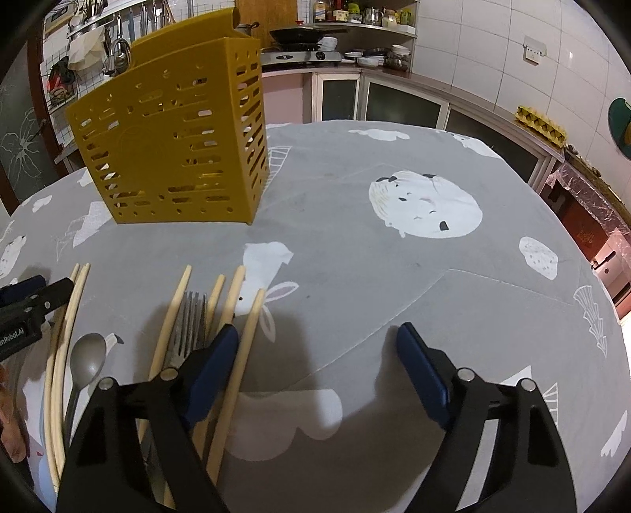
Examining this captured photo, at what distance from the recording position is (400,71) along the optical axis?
1.186 metres

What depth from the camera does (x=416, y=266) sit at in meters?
0.149

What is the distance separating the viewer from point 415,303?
0.433 feet

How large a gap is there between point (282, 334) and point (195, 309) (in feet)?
0.179

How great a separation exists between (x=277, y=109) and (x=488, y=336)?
4.046 ft

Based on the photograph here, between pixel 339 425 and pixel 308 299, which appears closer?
pixel 339 425

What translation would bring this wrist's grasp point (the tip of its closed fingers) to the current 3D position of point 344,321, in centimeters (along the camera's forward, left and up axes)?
(-0.4, -1.4, 0.4)

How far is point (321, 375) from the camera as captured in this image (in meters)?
0.107

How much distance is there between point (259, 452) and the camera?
8.1cm

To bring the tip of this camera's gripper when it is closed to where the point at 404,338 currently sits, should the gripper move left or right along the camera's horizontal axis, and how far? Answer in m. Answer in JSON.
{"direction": "right", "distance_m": 0.039}

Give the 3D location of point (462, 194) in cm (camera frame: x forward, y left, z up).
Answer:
(20.7, -14.7, 6.5)

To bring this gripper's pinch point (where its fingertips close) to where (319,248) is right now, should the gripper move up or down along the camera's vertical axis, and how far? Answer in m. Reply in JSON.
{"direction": "up", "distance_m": 0.043}

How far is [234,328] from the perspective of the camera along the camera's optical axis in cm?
11.0

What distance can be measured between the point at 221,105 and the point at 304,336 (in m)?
0.134

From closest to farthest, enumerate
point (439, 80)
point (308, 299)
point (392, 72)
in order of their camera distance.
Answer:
point (308, 299), point (392, 72), point (439, 80)

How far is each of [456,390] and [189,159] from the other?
0.605 feet

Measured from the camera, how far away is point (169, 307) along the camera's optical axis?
12.6 cm

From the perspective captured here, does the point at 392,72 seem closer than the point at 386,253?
No

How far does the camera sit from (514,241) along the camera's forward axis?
16.9 centimetres

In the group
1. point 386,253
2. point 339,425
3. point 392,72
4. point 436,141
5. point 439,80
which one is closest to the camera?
point 339,425

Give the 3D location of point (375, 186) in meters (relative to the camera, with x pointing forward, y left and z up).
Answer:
(0.203, -0.052, 0.064)

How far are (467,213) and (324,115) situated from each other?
122.0 cm

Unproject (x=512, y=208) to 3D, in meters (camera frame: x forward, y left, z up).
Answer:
(0.203, -0.220, 0.056)

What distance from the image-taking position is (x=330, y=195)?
0.629 feet

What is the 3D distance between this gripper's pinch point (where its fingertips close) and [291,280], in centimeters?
3.1

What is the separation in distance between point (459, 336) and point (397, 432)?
6.5 cm

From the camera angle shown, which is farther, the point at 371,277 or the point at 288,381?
the point at 371,277
